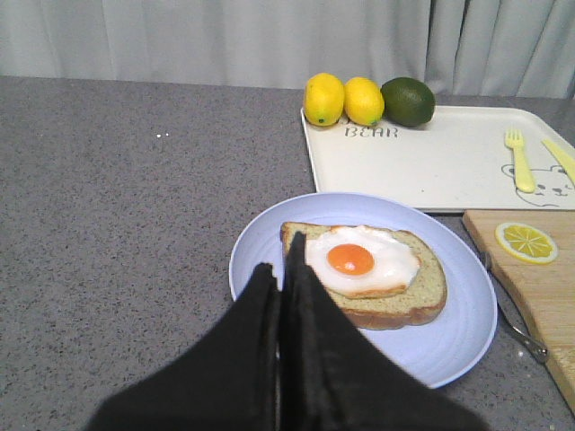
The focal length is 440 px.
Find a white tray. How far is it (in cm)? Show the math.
Pixel: (447, 165)
Endpoints: (311, 159), (554, 159)
Size in the image = 554 − 311 = 243 px
Actual size ≈ 34.2 cm
Depth = focal length × actual size / size in the image = 440 × 34.2 / 243 = 61.9 cm
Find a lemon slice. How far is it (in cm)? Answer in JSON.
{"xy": [522, 240], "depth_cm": 44.6}
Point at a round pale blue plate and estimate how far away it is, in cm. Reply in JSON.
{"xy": [437, 350], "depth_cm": 35.5}
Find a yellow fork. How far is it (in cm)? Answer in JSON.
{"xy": [514, 138], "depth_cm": 64.5}
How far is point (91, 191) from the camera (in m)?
0.497
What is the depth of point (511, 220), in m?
0.475
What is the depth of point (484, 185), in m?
0.553
